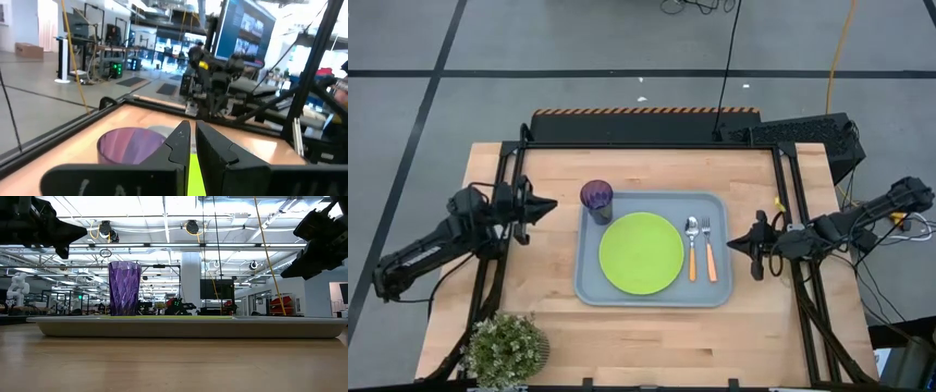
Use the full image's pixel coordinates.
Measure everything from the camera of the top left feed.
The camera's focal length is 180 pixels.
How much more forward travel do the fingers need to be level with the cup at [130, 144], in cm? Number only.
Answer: 11.8
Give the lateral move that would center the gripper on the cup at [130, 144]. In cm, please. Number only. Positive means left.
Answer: 7.5
